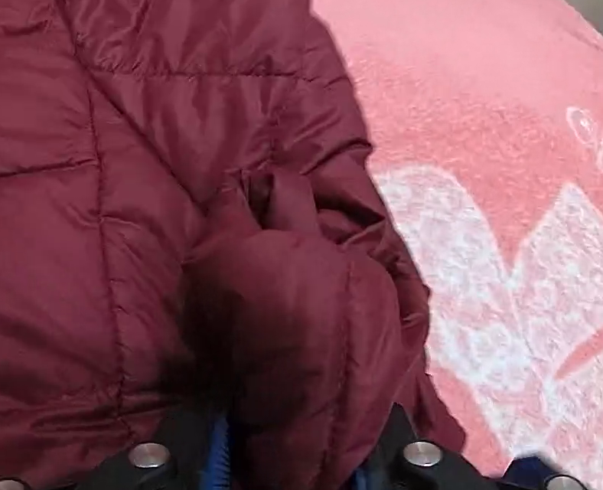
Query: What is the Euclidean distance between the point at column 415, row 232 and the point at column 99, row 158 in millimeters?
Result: 160 mm.
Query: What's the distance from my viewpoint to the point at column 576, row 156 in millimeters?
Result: 324 mm.
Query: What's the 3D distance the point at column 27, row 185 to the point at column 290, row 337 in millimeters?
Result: 96 mm.
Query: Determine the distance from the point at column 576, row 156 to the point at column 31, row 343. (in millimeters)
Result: 372 mm.
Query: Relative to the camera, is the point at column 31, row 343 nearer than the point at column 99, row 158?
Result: Yes.
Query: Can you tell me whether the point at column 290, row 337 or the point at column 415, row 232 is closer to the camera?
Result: The point at column 290, row 337.
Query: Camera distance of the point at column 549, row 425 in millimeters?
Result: 193 mm.
